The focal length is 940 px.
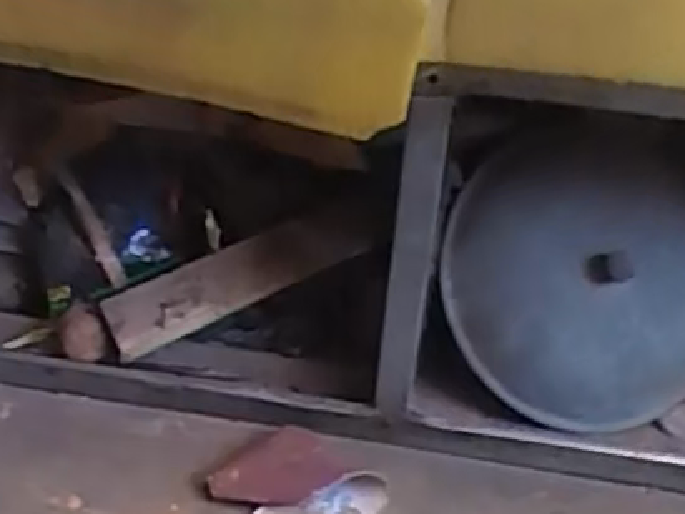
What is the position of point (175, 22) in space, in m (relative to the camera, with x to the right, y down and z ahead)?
(-0.117, -0.164, 0.656)

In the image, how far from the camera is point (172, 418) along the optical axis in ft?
2.943

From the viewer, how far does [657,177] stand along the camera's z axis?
2.850 feet

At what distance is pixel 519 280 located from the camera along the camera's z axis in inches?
34.10

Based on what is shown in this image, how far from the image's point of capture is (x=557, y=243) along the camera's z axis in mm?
864

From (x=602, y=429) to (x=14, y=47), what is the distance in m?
0.599

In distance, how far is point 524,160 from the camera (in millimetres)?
870

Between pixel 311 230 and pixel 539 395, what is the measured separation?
0.878ft

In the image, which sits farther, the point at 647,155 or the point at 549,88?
the point at 647,155

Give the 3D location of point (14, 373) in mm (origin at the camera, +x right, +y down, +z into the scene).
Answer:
(-313, 111, 900)

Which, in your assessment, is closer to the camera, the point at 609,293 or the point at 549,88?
the point at 549,88

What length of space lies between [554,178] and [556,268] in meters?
0.083

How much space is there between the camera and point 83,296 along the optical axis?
91.6 centimetres

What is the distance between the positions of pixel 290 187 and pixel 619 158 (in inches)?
12.63

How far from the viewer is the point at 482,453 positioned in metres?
0.877

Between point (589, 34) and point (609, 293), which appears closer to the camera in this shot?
point (589, 34)

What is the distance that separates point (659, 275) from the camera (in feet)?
2.885

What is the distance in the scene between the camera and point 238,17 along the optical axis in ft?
2.131

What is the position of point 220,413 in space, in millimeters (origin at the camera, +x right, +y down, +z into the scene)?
(-116, 148, 896)

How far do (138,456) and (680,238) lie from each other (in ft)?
1.787

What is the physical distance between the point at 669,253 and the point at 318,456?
37.5cm
